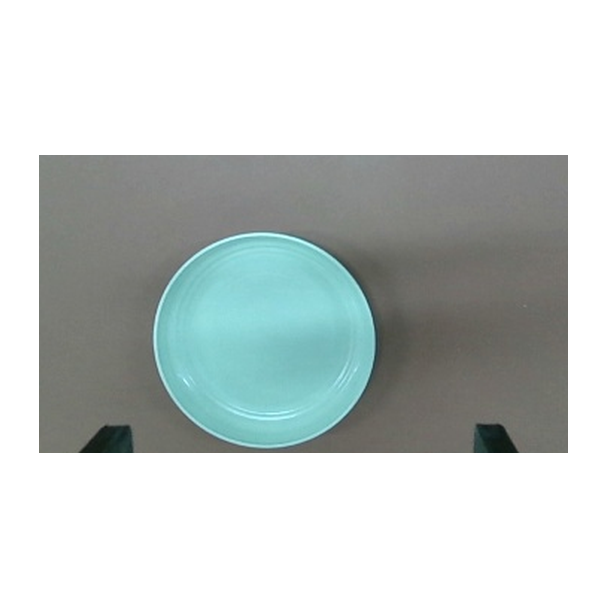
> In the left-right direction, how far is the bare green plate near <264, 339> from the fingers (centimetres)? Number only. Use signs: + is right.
-6.1
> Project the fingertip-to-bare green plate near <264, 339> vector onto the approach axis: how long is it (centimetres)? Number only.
36.3
